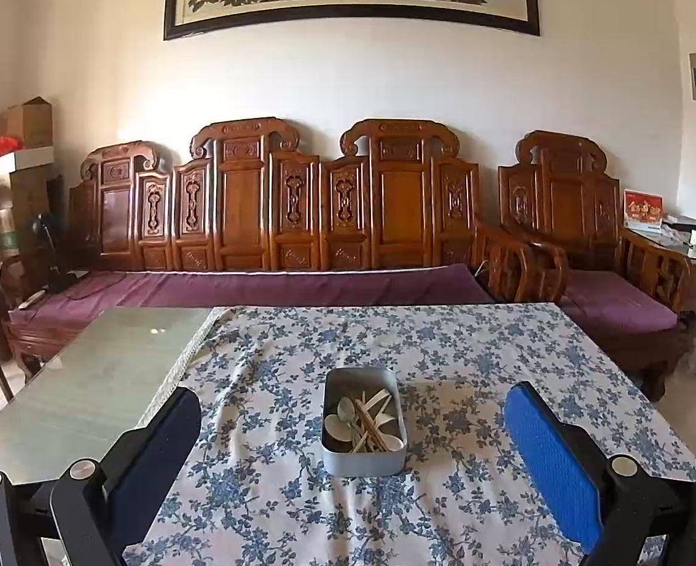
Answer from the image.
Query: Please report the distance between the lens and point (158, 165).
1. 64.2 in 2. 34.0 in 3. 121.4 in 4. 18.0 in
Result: 1. 64.2 in
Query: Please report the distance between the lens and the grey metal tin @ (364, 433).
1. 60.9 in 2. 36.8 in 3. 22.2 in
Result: 3. 22.2 in
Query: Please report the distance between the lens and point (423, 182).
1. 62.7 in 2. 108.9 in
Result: 1. 62.7 in
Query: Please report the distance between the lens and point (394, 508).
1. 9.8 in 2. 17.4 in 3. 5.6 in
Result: 2. 17.4 in
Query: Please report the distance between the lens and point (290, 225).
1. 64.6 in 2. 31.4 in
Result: 1. 64.6 in
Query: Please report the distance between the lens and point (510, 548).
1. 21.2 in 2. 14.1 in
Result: 2. 14.1 in
